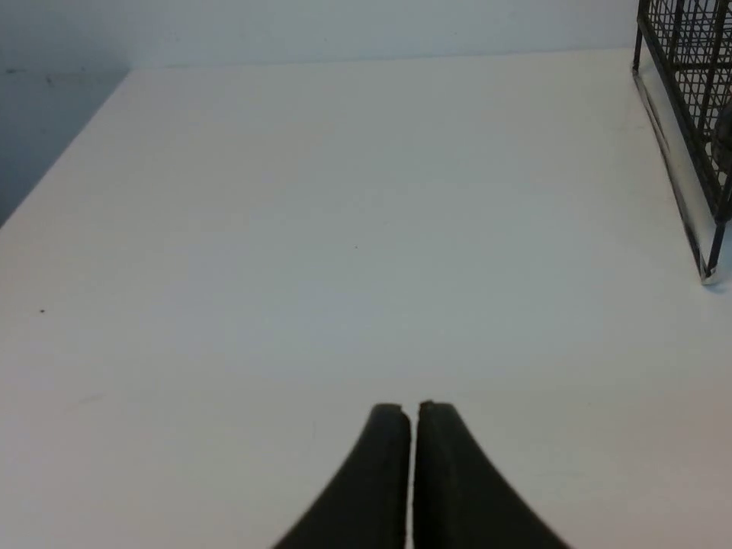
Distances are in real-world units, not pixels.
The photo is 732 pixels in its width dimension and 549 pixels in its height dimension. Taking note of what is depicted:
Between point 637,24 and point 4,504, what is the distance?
46.4 centimetres

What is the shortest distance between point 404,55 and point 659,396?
14.16 inches

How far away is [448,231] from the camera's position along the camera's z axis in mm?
371

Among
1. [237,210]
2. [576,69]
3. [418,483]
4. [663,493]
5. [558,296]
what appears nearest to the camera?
[418,483]

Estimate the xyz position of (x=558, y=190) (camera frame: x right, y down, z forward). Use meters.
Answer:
(0.111, -0.049, 0.394)

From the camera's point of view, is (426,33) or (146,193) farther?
(426,33)

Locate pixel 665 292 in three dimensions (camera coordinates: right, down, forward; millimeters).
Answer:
(143, 9, 324)

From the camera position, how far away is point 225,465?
26.8 cm

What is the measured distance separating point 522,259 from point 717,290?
0.093 meters

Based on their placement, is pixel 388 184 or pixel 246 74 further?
pixel 246 74

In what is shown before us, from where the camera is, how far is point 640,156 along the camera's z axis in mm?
415

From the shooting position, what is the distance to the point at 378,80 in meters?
0.518

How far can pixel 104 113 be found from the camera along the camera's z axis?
50.8cm

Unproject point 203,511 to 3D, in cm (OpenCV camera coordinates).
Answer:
(-5.9, 8.6, 25.4)

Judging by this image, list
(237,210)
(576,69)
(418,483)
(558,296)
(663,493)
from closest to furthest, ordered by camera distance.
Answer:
(418,483)
(663,493)
(558,296)
(237,210)
(576,69)

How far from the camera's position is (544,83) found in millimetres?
497

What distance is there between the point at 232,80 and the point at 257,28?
4.9cm

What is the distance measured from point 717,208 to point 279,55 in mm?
372

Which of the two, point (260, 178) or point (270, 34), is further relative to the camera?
point (270, 34)

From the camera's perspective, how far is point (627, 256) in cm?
34.6

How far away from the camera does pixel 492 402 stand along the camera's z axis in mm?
281

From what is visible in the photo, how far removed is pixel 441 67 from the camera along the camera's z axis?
528mm

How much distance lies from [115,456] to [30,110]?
1.518 feet
